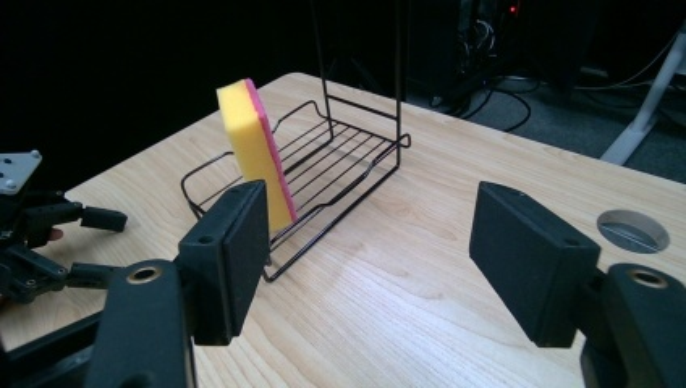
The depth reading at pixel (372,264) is 12.1 in.
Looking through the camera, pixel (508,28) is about 70.4 in away.
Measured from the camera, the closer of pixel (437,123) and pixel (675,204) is pixel (675,204).
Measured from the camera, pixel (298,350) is 10.3 in away.
